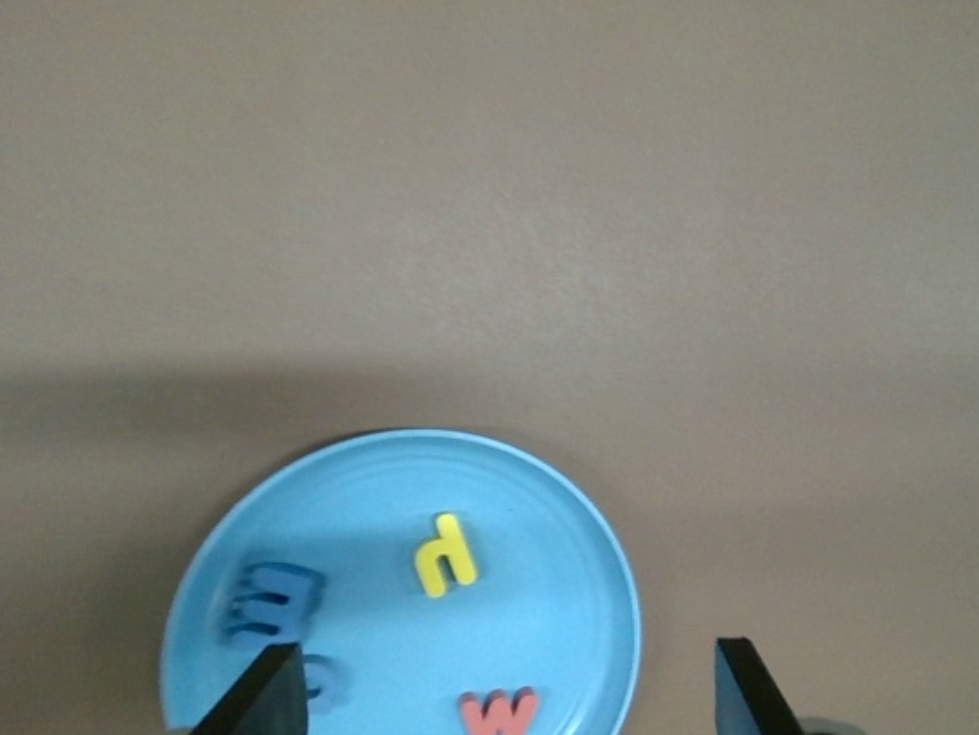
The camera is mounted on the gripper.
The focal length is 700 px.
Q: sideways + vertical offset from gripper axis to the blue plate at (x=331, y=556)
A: left by 3.4in, down by 1.0in
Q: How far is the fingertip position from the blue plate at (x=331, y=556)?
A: roughly 6.4in
